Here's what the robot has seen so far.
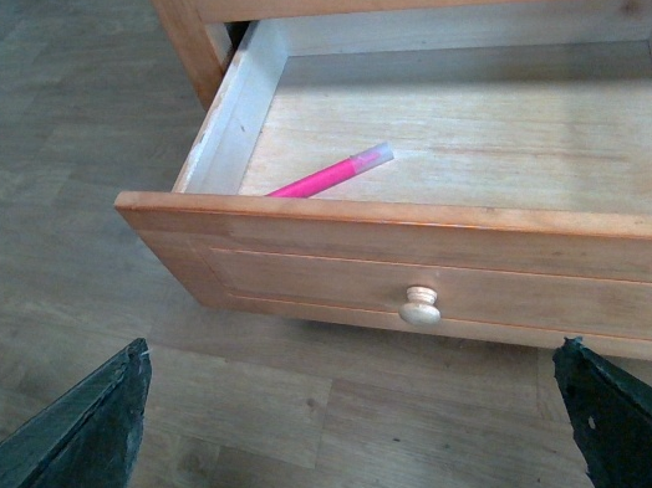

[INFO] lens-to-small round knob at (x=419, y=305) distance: 29 cm.
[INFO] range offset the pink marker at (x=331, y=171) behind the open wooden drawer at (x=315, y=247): 12 cm.
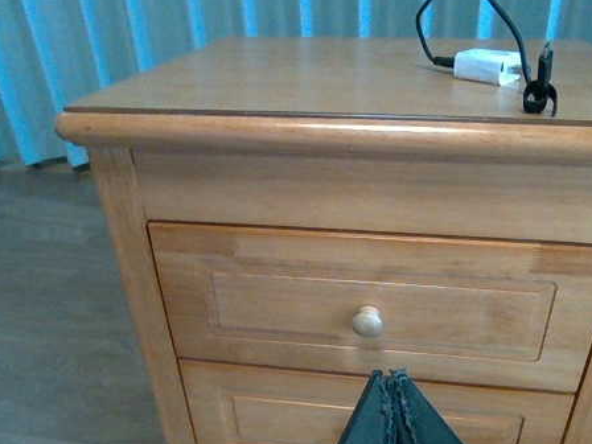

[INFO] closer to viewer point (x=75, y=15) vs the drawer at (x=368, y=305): The drawer at (x=368, y=305).
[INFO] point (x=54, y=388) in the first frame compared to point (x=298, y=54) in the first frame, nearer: Point (x=298, y=54) in the first frame.
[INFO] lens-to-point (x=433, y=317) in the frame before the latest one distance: 29 cm.
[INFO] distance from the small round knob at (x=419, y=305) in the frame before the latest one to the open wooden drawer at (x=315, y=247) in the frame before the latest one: 7 cm.
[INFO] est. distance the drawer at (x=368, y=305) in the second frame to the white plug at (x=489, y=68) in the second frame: 22 cm.
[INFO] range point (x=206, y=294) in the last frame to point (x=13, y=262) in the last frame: 94 cm.
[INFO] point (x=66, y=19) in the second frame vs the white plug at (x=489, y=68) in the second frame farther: Point (x=66, y=19) in the second frame.
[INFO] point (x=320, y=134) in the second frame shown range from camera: 37 cm.
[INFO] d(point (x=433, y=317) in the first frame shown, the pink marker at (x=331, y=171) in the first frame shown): 16 cm.
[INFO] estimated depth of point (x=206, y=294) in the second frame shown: 46 cm.
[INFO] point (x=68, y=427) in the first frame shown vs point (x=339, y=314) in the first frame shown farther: Point (x=339, y=314) in the first frame shown.
